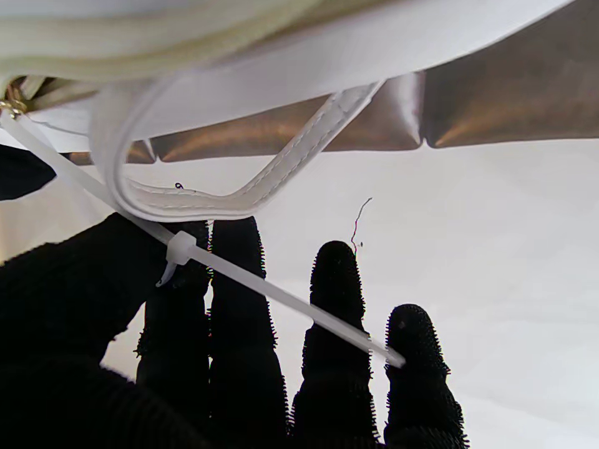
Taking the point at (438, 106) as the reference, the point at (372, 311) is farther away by 7 centimeters.
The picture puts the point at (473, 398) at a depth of 46 centimeters.
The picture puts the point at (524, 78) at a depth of 38 centimeters.
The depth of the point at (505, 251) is 42 centimeters.
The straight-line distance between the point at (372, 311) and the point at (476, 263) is 14 centimeters.
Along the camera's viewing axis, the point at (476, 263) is 43 centimeters out.
